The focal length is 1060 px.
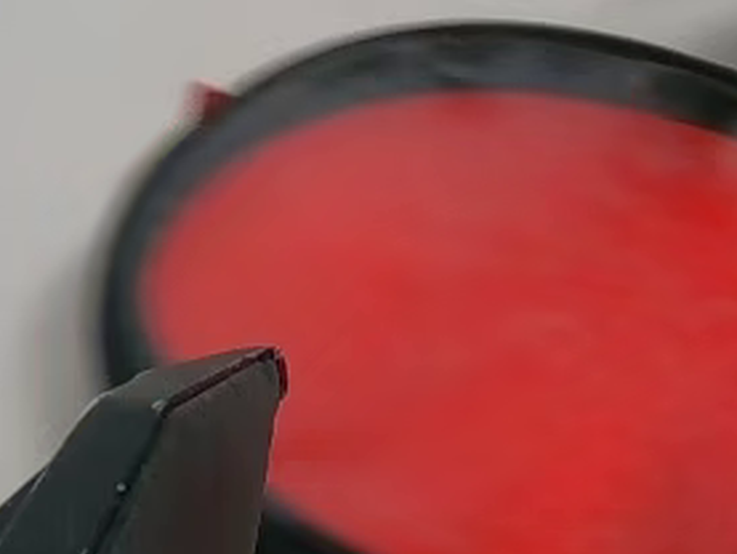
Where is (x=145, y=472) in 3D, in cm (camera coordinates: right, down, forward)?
(-1.5, 1.3, 7.3)

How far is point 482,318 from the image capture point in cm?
21.6

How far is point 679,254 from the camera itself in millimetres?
234

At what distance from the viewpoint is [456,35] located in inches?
11.24

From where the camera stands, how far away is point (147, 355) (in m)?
0.193

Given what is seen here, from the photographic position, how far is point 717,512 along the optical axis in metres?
0.175

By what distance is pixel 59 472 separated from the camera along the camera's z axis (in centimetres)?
7.4

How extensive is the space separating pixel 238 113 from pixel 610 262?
0.311 ft

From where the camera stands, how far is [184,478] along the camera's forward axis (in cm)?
7.9

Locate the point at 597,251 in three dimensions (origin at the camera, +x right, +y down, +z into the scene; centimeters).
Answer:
(5.2, -0.6, 23.4)

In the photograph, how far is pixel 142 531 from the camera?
7.1 centimetres

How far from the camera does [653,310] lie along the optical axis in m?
0.219

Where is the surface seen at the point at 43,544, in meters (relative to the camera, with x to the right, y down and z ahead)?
(-0.020, 0.017, 0.068)
